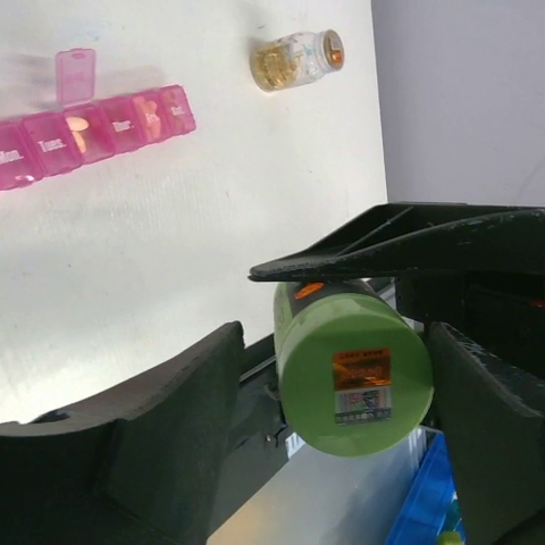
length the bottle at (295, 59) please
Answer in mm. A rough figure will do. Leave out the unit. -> 101
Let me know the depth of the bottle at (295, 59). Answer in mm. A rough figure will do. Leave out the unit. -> 457
